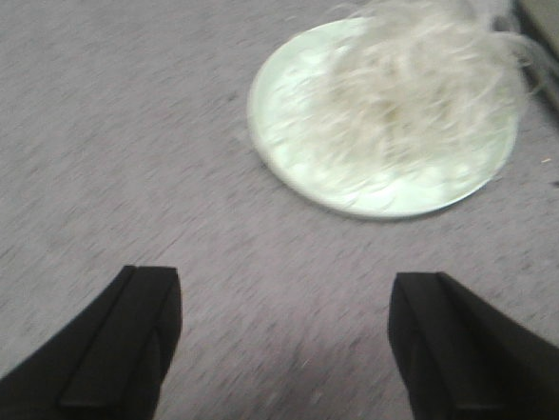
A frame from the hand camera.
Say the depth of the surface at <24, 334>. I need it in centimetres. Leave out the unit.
26.7
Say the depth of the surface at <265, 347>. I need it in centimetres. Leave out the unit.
25.9
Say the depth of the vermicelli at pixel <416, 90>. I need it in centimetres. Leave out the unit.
27.6
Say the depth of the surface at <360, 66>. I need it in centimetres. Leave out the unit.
27.5
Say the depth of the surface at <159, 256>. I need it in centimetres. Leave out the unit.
29.0
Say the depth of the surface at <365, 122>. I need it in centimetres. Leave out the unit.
28.7
